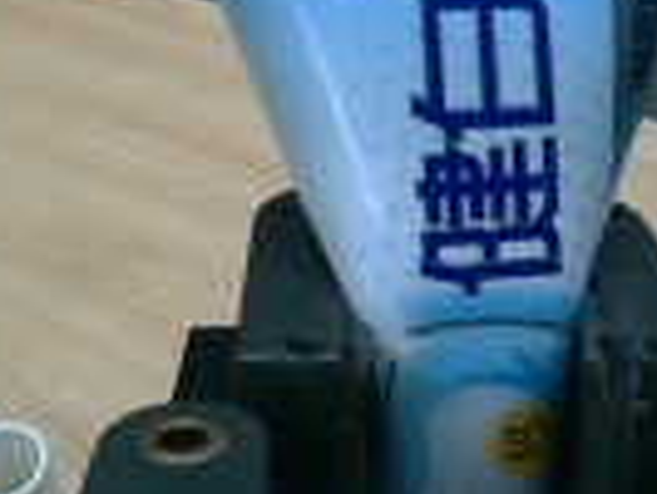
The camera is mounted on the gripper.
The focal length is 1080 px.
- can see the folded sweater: 0
- tube position in the image: x=476, y=106
